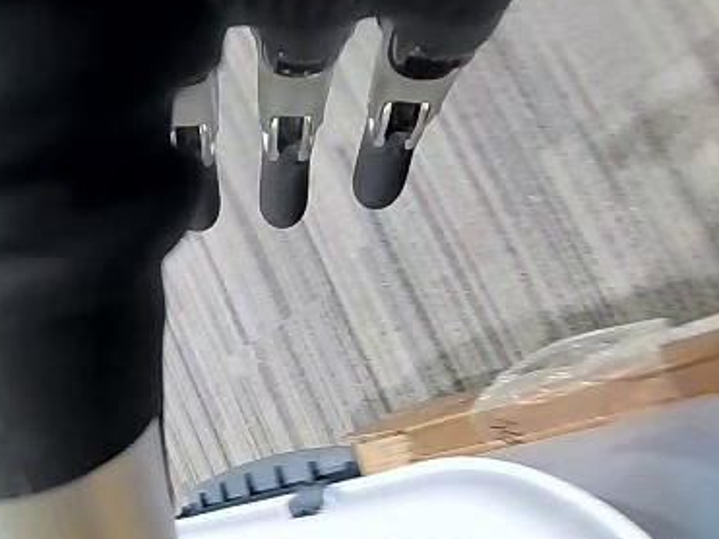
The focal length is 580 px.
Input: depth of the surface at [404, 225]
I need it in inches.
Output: 27.7 in
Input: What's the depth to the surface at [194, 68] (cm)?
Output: 6.4 cm
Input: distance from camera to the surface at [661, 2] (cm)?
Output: 52.5 cm
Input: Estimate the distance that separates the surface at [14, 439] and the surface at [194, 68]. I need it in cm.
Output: 4.7 cm
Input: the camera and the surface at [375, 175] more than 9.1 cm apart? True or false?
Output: true
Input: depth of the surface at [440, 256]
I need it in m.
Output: 0.681 m
